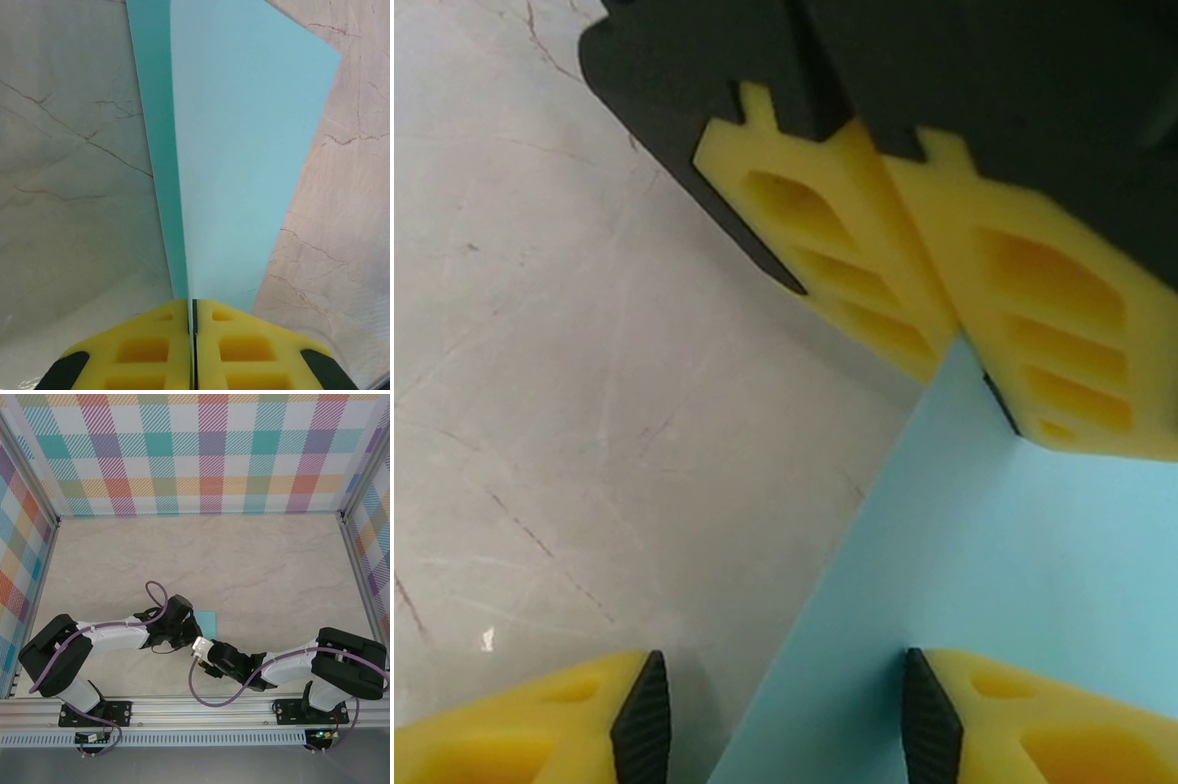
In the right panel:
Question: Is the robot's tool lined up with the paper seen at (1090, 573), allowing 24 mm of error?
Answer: No.

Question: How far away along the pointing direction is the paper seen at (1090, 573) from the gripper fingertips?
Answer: The paper seen at (1090, 573): 2.6 cm.

